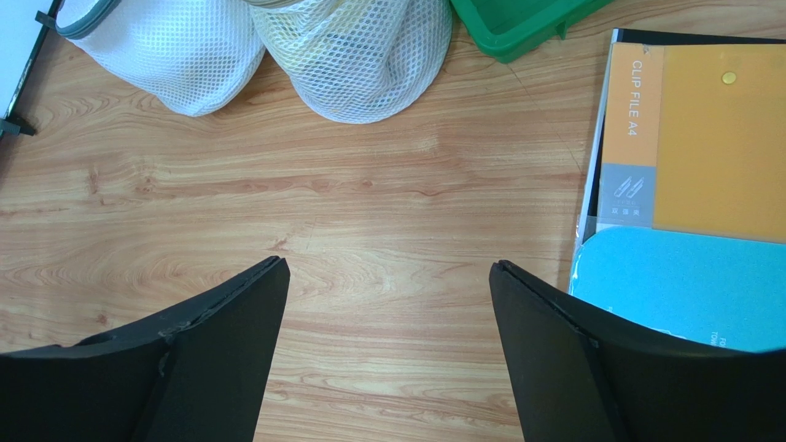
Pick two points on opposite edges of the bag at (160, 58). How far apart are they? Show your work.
Real span ≈ 15.0 cm
Endpoints: (93, 58), (261, 58)
Span in pixels = 261 - 93 = 168 px
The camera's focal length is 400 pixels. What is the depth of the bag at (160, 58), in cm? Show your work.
Depth = focal length · real span / span in pixels = 400 · 15.0 / 168 = 35.7 cm
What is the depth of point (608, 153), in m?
0.28
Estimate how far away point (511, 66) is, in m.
0.33
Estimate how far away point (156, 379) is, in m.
0.07
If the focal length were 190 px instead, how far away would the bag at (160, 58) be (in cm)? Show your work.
Depth = focal length · real span / span in pixels = 190 · 15.0 / 168 = 17.0 cm
